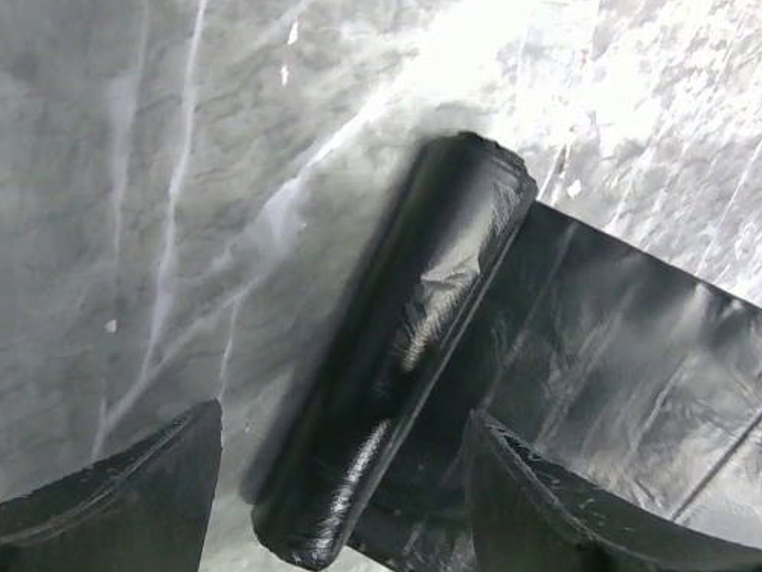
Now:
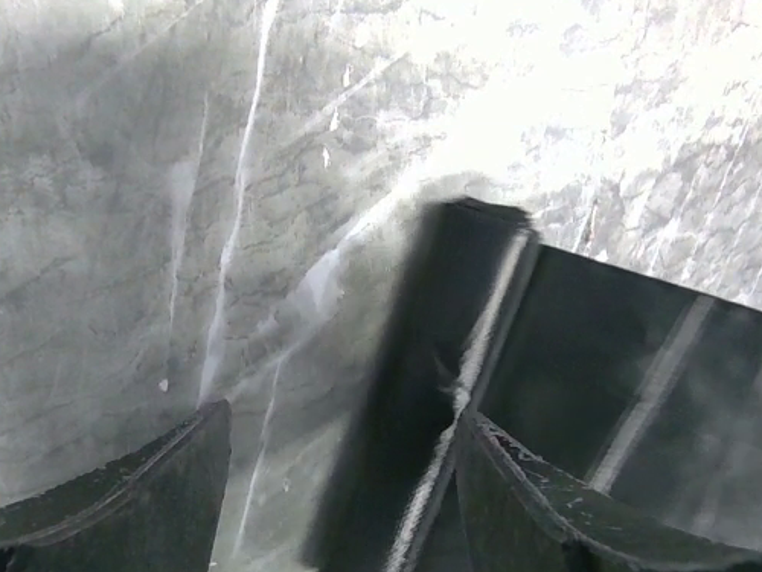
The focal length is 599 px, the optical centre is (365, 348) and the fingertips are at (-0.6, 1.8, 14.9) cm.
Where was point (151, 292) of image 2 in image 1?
[92, 225]
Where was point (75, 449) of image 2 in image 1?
[18, 395]
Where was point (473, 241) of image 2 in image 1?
[462, 179]
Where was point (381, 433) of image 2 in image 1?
[346, 381]
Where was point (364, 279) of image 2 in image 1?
[328, 211]
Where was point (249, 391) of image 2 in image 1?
[205, 330]
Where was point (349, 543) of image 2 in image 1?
[301, 485]
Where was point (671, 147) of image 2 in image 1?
[652, 70]
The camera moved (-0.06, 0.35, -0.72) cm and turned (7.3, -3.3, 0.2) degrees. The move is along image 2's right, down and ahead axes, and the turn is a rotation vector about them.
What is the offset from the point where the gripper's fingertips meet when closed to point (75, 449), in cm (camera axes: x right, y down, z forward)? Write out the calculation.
Same point in image 1: (18, 395)
Lens distortion: small
With the camera's turn undone = (18, 395) rotated by (-7.3, 3.3, -0.2) degrees = (57, 471)
Disparity in y = 471 − 449 = 22 px
Pixels from centre = 471 − 348 = 123 px
Depth = (focal length × move down − pixels from centre × move ahead) / disparity = (599 × 0.35 − 123 × (-0.72)) / 22 = (209.65 − (-88.56)) / 22 = 298.21 / 22 = 13.6 cm
Right of the camera = (x − centre x) × depth / focal length = (75 − 365) × 13.6 / 599 = -6.6 cm
Down from the camera = (y − centre y) × depth / focal length = (449 − 348) × 13.6 / 599 = 2.3 cm
Offset = (right, down, depth) − fingertips = (-6.6, 2.3, 13.6) − (-0.6, 1.8, 14.9) = (-6.0, 0.5, -1.3) cm
Would closing now pinch that exact spot? no
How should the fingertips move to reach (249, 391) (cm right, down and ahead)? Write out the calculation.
Same point in image 1: (205, 330)
Lens distortion: small
With the camera's turn undone = (205, 330) rotated by (-7.3, 3.3, -0.2) degrees = (241, 407)
Disparity in y = 407 − 391 = 16 px
Pixels from centre = 407 − 348 = 59 px
Depth = (focal length × move down − pixels from centre × move ahead) / disparity = (599 × 0.35 − 59 × (-0.72)) / 16 = (209.65 − (-42.48)) / 16 = 252.13 / 16 = 15.8 cm
Right of the camera = (x − centre x) × depth / focal length = (249 − 365) × 15.8 / 599 = -3.1 cm
Down from the camera = (y − centre y) × depth / focal length = (391 − 348) × 15.8 / 599 = 1.1 cm
Offset = (right, down, depth) − fingertips = (-3.1, 1.1, 15.8) − (-0.6, 1.8, 14.9) = (-2.5, -0.7, 0.9) cm
Would closing now pinch that exact spot? maybe
